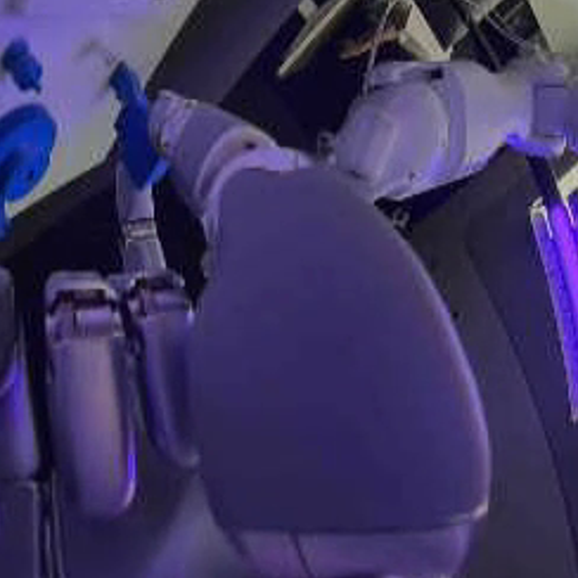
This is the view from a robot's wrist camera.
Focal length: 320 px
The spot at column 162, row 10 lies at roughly 6.5 inches from the camera.
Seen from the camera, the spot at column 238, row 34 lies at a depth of 14.4 inches.
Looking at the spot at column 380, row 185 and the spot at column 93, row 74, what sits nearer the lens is the spot at column 93, row 74.
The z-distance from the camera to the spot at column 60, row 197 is 11.2 inches.
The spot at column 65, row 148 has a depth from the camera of 7.9 inches.
